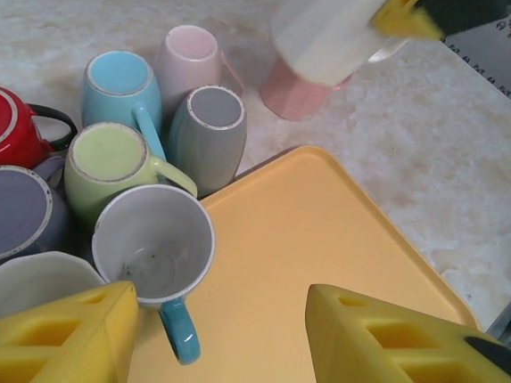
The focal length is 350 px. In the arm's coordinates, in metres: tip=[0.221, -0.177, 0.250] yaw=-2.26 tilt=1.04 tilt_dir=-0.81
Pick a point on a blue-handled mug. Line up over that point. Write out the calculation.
Blue-handled mug: pixel (121, 93)
Spot straight below the gripper: (162, 365)
Offset right in the image ~ -0.060 m
Offset up in the image ~ 0.194 m
Image right, in the arm's axes = (cos(yaw), sin(yaw)) = (cos(-2.26), sin(-2.26)) = (-0.636, -0.772)
Image up, in the arm's axes = (-sin(yaw), cos(yaw)) = (0.772, -0.636)
Move = offset right * image right + offset up * image up = -0.060 * (-0.636, -0.772) + 0.194 * (0.772, -0.636) = (0.188, -0.077) m
Goal = tip + move = (0.221, -0.177) + (0.188, -0.077) = (0.409, -0.254) m
Length of the move = sqrt(0.188**2 + (-0.077)**2) = 0.203 m
Lined up to begin with (within 0.02 m)? 0.203 >= 0.02, so no
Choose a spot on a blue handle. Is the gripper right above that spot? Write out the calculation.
Blue handle: pixel (177, 321)
Spot straight below the gripper: (162, 365)
Offset right in the image ~ 0.002 m
Offset up in the image ~ 0.020 m
Image right, in the arm's axes = (cos(yaw), sin(yaw)) = (cos(-2.26), sin(-2.26)) = (-0.636, -0.772)
Image up, in the arm's axes = (-sin(yaw), cos(yaw)) = (0.772, -0.636)
Move = offset right * image right + offset up * image up = 0.002 * (-0.636, -0.772) + 0.020 * (0.772, -0.636) = (0.014, -0.014) m
Goal = tip + move = (0.221, -0.177) + (0.014, -0.014) = (0.235, -0.191) m
Length of the move = sqrt(0.014**2 + (-0.014)**2) = 0.01980 m
Lined up (within 0.02 m)? 0.01980 < 0.02, so yes
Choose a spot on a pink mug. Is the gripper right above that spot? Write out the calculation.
Pink mug: pixel (188, 61)
Spot straight below the gripper: (162, 365)
Offset right in the image ~ -0.006 m (as if seen from straight overhead; perspective puts the point's pixel right of the landing spot)
Offset up in the image ~ 0.246 m
Image right, in the arm's axes = (cos(yaw), sin(yaw)) = (cos(-2.26), sin(-2.26)) = (-0.636, -0.772)
Image up, in the arm's axes = (-sin(yaw), cos(yaw)) = (0.772, -0.636)
Move = offset right * image right + offset up * image up = -0.006 * (-0.636, -0.772) + 0.246 * (0.772, -0.636) = (0.194, -0.152) m
Goal = tip + move = (0.221, -0.177) + (0.194, -0.152) = (0.415, -0.329) m
Length of the move = sqrt(0.194**2 + (-0.152)**2) = 0.246 m
Lined up (within 0.02 m)? 0.246 >= 0.02, so no
